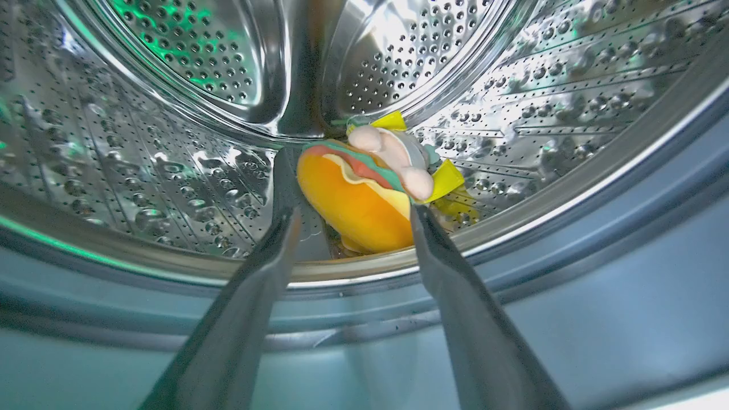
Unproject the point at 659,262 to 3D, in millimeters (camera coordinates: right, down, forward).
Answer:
(134, 29, 116)

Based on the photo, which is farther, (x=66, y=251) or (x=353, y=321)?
(x=353, y=321)

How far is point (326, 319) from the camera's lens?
5.83 inches

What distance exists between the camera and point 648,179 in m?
0.13

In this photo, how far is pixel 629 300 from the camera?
119 mm

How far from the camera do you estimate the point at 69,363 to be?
0.264ft

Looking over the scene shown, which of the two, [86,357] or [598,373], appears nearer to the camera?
[86,357]

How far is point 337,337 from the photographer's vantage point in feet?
0.47

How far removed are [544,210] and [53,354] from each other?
219 millimetres

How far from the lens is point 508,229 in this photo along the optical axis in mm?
166

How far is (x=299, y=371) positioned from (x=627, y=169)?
0.623ft

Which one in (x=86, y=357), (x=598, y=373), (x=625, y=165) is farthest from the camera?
(x=625, y=165)

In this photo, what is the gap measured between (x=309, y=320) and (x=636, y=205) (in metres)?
0.17

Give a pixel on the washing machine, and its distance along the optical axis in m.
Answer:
(569,319), 0.128 m

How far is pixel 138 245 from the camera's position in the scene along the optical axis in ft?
0.39

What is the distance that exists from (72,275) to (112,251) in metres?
0.02

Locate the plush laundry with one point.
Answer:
(359, 205)

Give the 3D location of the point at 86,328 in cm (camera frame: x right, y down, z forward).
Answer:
(-9.2, 4.4, 9.0)

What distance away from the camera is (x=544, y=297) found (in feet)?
0.45
